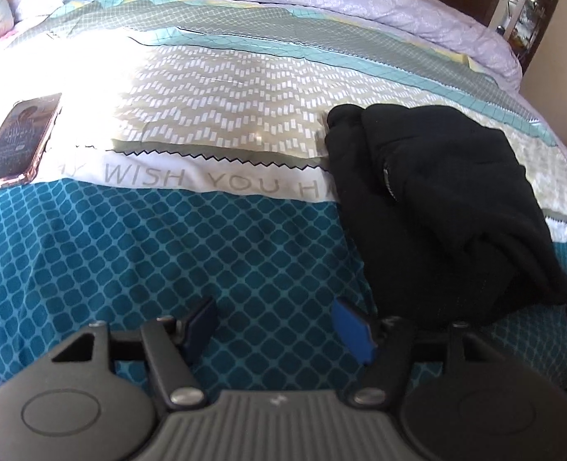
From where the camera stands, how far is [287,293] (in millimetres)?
165

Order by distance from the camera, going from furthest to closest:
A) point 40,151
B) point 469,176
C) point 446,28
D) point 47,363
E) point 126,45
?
point 446,28 > point 126,45 > point 40,151 > point 469,176 > point 47,363

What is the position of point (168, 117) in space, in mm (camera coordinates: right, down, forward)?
(-106, -105, 261)

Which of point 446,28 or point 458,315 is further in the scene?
point 446,28

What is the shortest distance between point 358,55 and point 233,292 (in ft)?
1.710

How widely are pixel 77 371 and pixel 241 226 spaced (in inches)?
5.40

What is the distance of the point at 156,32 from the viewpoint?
0.392 m

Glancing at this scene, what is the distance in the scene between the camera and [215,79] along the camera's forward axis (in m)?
0.327

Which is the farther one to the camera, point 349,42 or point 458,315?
point 349,42

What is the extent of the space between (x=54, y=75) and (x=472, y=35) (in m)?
1.231

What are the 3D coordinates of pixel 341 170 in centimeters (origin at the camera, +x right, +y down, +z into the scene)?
(4.1, -4.2, 21.4)

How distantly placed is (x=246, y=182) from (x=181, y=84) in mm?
182

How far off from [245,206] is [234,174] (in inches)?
1.36

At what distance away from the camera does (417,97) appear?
16.71 inches

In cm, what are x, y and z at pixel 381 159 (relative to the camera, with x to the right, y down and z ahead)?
(6.1, -4.4, 18.4)

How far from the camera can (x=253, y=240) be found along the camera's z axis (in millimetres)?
184

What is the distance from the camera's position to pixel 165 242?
6.70 inches

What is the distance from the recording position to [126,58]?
1.099 ft

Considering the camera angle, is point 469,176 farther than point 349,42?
No

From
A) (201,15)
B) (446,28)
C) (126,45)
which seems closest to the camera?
(126,45)

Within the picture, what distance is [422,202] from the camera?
0.149 meters

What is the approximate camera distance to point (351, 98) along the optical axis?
0.356 meters
